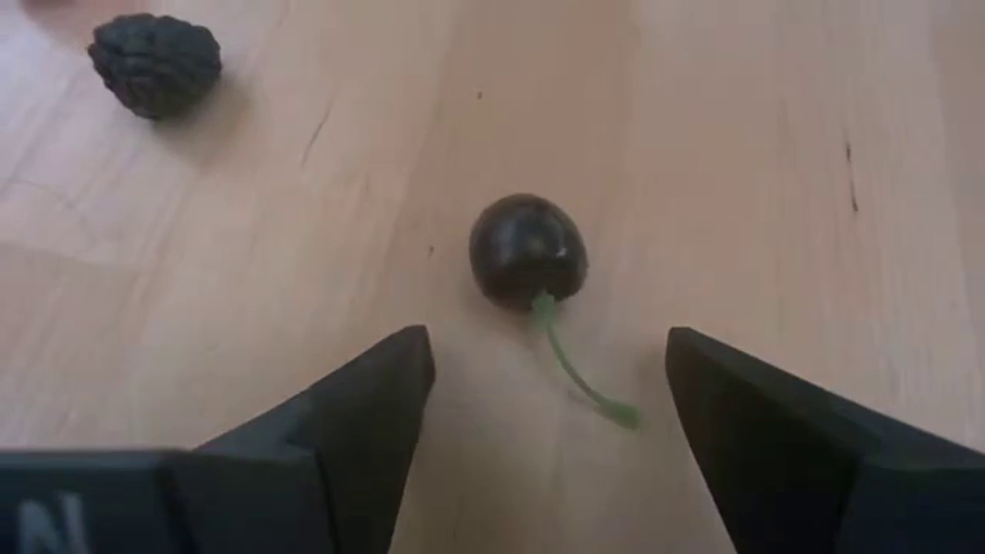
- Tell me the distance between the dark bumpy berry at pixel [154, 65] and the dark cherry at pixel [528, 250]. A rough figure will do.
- 97 mm.
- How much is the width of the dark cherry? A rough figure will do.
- 23 mm.
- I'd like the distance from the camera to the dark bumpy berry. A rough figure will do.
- 114 mm.
